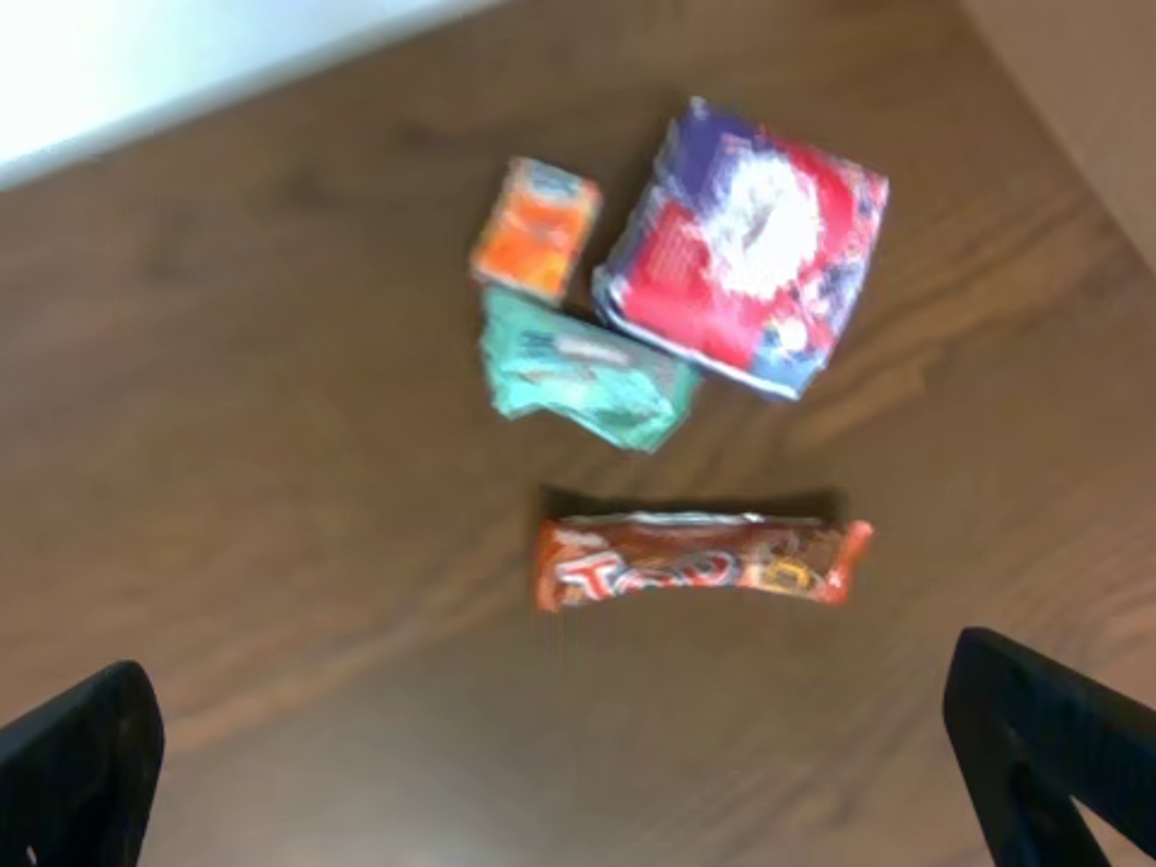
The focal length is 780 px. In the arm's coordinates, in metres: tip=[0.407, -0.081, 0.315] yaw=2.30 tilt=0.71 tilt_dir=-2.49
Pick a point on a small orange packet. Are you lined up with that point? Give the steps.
Small orange packet: pixel (547, 205)
Where the gripper would land if it went straight down: (493, 668)
Gap right in the picture ≈ 0.025 m
Gap up in the picture ≈ 0.249 m
Picture right, in the arm's axes = (cos(yaw), sin(yaw)) = (cos(2.30), sin(2.30)) = (-0.666, 0.746)
Picture up, in the arm's axes = (-sin(yaw), cos(yaw)) = (-0.746, -0.666)
Move = gap right × picture right + gap up × picture up = 0.025 × (-0.666, 0.746) + 0.249 × (-0.746, -0.666) = (-0.202, -0.147) m
Goal = tip + move = (0.407, -0.081) + (-0.202, -0.147) = (0.205, -0.228) m
Length of the move = √((-0.202)² + (-0.147)²) = 0.250 m
Lined up (within 0.02 m)? 0.250 ≥ 0.02, so no
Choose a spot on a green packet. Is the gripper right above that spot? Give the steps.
Green packet: pixel (569, 369)
Where the gripper would land if it went straight down: (493, 668)
Gap right in the picture ≈ 0.037 m
Gap up in the picture ≈ 0.153 m
Picture right, in the arm's axes = (cos(yaw), sin(yaw)) = (cos(2.30), sin(2.30)) = (-0.666, 0.746)
Picture up, in the arm's axes = (-sin(yaw), cos(yaw)) = (-0.746, -0.666)
Move = gap right × picture right + gap up × picture up = 0.037 × (-0.666, 0.746) + 0.153 × (-0.746, -0.666) = (-0.139, -0.074) m
Goal = tip + move = (0.407, -0.081) + (-0.139, -0.074) = (0.268, -0.155) m
Length of the move = √((-0.139)² + (-0.074)²) = 0.157 m
Lined up (within 0.02 m)? 0.157 ≥ 0.02, so no
